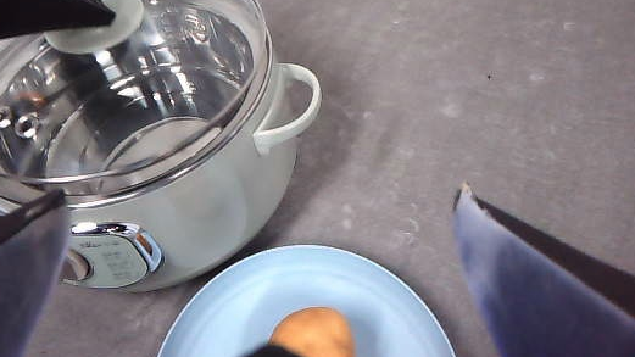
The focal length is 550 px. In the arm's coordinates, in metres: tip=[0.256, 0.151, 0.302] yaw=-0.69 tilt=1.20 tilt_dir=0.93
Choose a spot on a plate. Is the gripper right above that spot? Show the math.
Plate: at (218, 333)
Spot straight below the gripper: below the image
Offset right in the image ~ -0.065 m
Offset up in the image ~ 0.096 m
Image right, in the arm's axes = (cos(yaw), sin(yaw)) = (cos(-0.69), sin(-0.69)) = (0.771, -0.637)
Image up, in the arm's axes = (-sin(yaw), cos(yaw)) = (0.637, 0.771)
Move = offset right * image right + offset up * image up = -0.065 * (0.771, -0.637) + 0.096 * (0.637, 0.771) = (0.011, 0.115) m
Goal = tip + move = (0.256, 0.151) + (0.011, 0.115) = (0.267, 0.266) m
Distance to move = sqrt(0.011**2 + 0.115**2) = 0.116 m
Lined up (within 0.02 m)? 0.116 >= 0.02, so no
